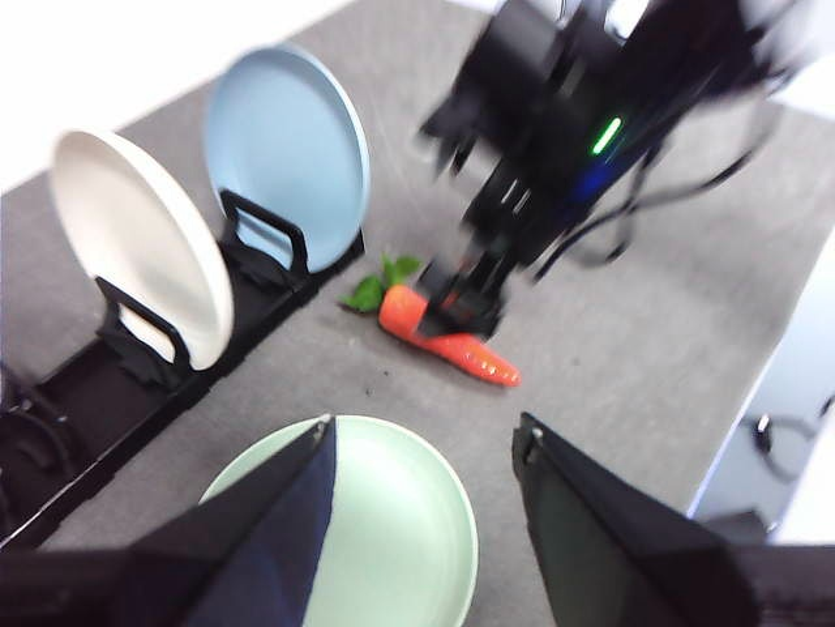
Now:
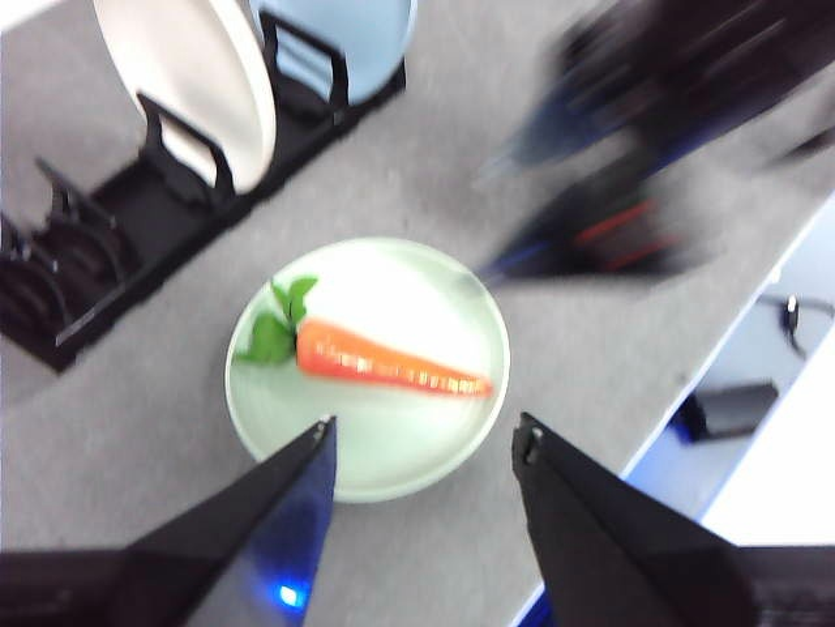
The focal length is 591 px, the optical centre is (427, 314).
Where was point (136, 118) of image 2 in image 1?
[95, 297]
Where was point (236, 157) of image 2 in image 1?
[195, 337]
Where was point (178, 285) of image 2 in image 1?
[130, 474]
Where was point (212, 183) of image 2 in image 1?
[170, 361]
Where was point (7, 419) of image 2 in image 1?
out of view
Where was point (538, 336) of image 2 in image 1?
[509, 508]
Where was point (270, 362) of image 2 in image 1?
hidden
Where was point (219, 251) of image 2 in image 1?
[175, 433]
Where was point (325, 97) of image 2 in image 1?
[286, 268]
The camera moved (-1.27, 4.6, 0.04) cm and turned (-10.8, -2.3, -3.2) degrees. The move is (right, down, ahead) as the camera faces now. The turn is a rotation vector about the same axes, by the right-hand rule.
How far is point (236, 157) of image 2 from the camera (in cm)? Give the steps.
Same point in image 1: (195, 337)
Lens distortion: small
With the camera's turn undone = (195, 337) rotated by (10.8, 2.3, 3.2) degrees = (222, 213)
Shift in y = 213 - 157 = 56 px
Pixels from centre = 213 - 314 = -101 px
Depth = (focal length * move down - pixels from centre * move ahead) / shift = (591 * 4.6 - (-101) * 0.04) / 56 = (2718.6 - (-4.04)) / 56 = 2722.64 / 56 = 48.6 cm
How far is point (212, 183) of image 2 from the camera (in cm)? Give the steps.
Same point in image 1: (170, 361)
Lens distortion: small
With the camera's turn undone = (170, 361) rotated by (10.8, 2.3, 3.2) degrees = (197, 236)
Shift in y = 236 - 183 = 53 px
Pixels from centre = 236 - 314 = -78 px
Depth = (focal length * move down - pixels from centre * move ahead) / shift = (591 * 4.6 - (-78) * 0.04) / 53 = (2718.6 - (-3.12)) / 53 = 2721.72 / 53 = 51.4 cm
